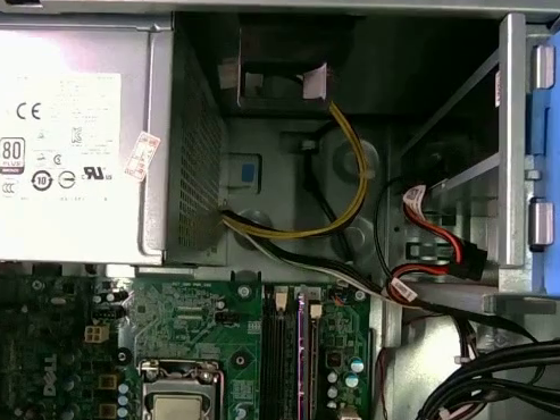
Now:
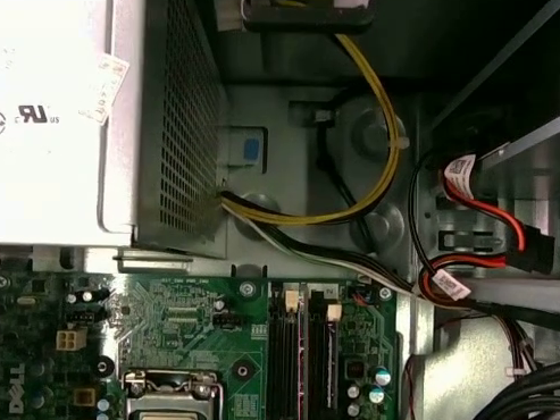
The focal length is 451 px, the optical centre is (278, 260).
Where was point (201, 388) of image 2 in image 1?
[205, 375]
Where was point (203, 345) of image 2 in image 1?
[207, 339]
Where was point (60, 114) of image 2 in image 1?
[113, 173]
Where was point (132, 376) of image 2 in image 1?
[147, 364]
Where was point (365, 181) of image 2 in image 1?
[344, 200]
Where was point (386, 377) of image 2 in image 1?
[360, 365]
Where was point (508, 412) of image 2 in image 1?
[453, 392]
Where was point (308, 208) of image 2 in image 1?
[295, 223]
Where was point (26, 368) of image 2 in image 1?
[58, 357]
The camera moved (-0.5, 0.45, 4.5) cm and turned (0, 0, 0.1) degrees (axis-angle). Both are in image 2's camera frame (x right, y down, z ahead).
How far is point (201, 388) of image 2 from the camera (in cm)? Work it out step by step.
Same point in image 1: (205, 375)
Lens distortion: small
Corrected for the turn = (205, 375) rotated by (0, 0, -0.1) degrees = (205, 375)
Disparity in y = 375 − 388 = -13 px
Pixels from centre = 375 − 260 = 115 px
Depth = (focal length × move down − pixels from centre × move ahead) / disparity = (451 × 0.45 − 115 × 4.5) / (-13) = (202.95 − 517.5) / (-13) = -314.55 / (-13) = 24.2 cm
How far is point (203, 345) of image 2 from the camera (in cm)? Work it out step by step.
Same point in image 1: (207, 339)
Lens distortion: small
Corrected for the turn = (207, 339) rotated by (0, 0, -0.1) degrees = (207, 339)
Disparity in y = 339 − 345 = -6 px, too small to triangulate
Depth ≈ 23.8 cm
